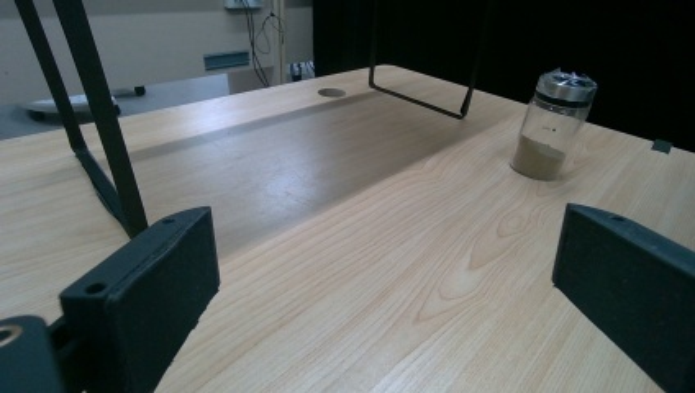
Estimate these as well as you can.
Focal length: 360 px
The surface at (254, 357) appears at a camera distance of 0.227 meters.
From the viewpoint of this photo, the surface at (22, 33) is 1.174 meters away.
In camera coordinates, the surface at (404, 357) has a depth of 0.235 meters.
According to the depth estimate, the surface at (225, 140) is 0.493 meters from the camera.
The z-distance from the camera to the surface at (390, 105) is 0.654 meters.
